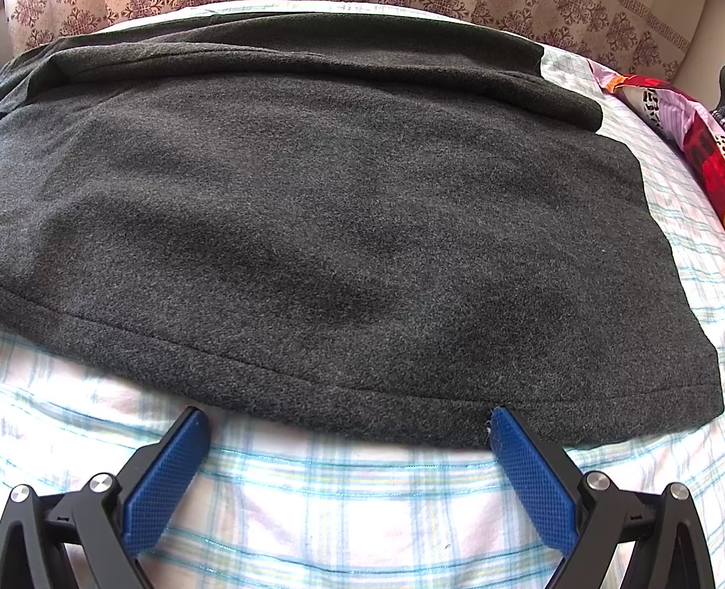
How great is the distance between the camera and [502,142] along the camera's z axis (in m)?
0.175

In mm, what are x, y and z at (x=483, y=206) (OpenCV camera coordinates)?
(59, -43, 153)

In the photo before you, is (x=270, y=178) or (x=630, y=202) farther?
(x=630, y=202)

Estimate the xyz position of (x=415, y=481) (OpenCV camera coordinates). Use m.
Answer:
(0.018, 0.060, 0.096)

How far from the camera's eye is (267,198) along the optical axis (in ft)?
0.458

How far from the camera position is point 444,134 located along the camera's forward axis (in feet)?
0.575

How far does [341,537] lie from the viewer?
0.082 meters

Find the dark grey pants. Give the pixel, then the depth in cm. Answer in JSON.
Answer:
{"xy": [326, 234], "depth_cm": 13.3}

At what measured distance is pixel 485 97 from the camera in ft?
0.686

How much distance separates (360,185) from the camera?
150mm

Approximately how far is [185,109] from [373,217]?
5.82 inches

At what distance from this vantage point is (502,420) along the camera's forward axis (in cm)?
10.0

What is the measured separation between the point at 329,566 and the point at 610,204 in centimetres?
24.3

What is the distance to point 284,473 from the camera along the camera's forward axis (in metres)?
0.093

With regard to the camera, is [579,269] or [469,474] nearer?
[469,474]

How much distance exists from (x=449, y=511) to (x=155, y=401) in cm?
10.6

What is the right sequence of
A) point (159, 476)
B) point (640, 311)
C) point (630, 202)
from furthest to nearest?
point (630, 202)
point (640, 311)
point (159, 476)

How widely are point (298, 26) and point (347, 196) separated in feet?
0.787
